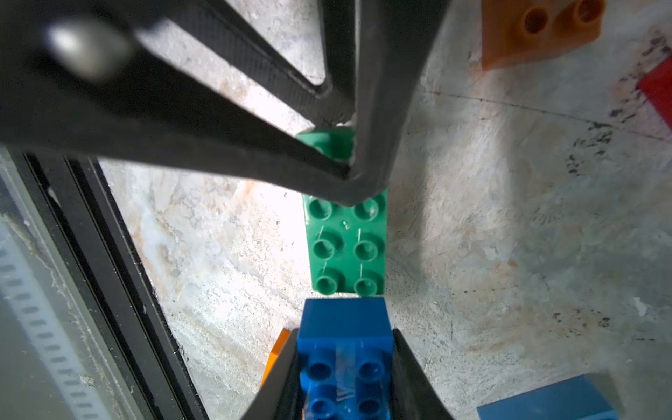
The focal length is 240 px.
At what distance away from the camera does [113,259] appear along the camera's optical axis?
16.2 cm

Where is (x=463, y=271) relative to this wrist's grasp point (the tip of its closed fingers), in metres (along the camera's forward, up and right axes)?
(0.036, 0.018, 0.068)

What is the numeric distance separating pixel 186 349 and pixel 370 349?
0.547 feet

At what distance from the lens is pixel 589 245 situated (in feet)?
0.390

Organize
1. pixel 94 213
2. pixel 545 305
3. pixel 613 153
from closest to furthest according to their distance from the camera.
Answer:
pixel 613 153 → pixel 545 305 → pixel 94 213

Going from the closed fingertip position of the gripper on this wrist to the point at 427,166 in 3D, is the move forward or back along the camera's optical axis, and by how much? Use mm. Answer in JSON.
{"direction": "forward", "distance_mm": 24}

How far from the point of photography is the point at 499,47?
0.093 metres

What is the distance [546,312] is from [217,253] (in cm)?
19.5

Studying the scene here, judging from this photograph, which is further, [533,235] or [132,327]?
[132,327]

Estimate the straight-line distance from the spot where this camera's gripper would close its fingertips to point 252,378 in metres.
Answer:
0.120

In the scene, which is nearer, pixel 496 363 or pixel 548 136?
pixel 548 136

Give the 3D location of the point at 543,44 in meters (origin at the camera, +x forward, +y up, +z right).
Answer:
(0.085, 0.055, 0.073)

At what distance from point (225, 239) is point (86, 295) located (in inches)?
4.93

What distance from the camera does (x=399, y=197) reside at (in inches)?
4.93

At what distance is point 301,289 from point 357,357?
0.254ft

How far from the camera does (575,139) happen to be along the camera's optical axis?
10.8 cm

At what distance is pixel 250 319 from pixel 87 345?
0.137 metres

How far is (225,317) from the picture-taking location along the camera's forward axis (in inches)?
6.35

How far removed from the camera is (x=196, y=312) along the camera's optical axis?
16.4 centimetres

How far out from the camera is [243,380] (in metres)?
0.174

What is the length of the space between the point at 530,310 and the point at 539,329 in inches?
0.52

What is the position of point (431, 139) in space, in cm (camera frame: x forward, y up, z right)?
(11.6, 3.1, 4.5)

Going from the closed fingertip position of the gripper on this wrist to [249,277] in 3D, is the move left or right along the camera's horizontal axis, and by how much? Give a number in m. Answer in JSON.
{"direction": "left", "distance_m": 0.058}

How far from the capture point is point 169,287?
16.2cm

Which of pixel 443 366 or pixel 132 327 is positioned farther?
pixel 132 327

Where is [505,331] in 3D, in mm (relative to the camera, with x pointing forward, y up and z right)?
(137, -67, 96)

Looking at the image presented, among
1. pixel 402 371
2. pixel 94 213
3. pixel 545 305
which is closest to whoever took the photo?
pixel 402 371
